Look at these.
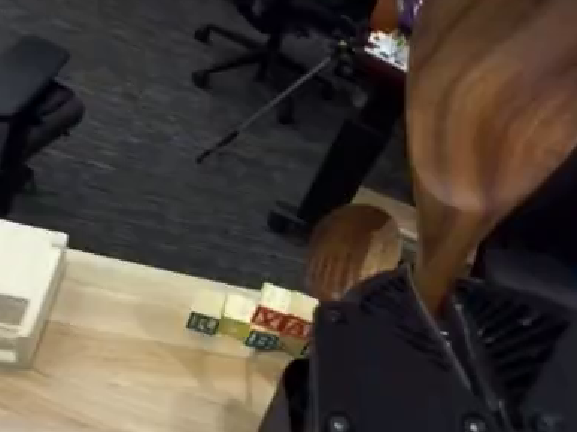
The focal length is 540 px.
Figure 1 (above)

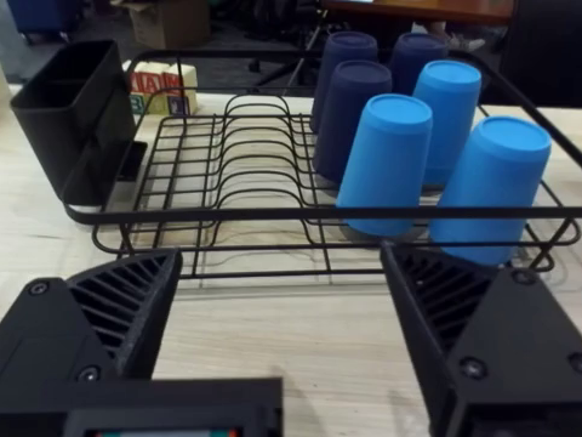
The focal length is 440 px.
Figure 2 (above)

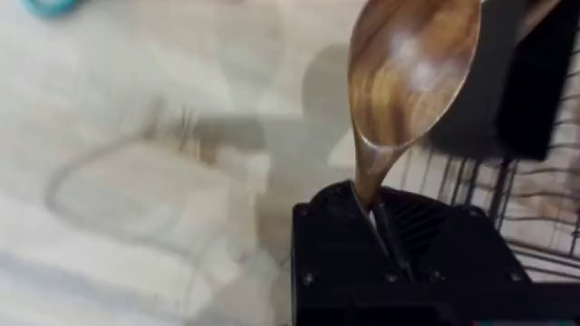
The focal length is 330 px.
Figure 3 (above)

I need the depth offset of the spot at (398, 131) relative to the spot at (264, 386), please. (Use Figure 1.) 2.26 meters
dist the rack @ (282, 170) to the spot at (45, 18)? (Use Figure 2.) 3.32 meters
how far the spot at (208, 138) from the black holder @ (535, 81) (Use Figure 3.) 0.30 meters
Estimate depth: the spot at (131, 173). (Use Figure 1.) 1.91 meters
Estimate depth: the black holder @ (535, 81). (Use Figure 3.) 0.28 meters
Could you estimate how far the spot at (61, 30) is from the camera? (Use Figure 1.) 2.36 meters
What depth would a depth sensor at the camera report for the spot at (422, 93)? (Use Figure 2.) 0.42 meters
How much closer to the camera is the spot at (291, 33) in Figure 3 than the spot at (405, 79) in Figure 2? 0.13 meters
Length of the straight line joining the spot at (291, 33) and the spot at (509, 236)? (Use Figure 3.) 0.36 meters
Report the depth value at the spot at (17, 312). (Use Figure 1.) 0.44 meters
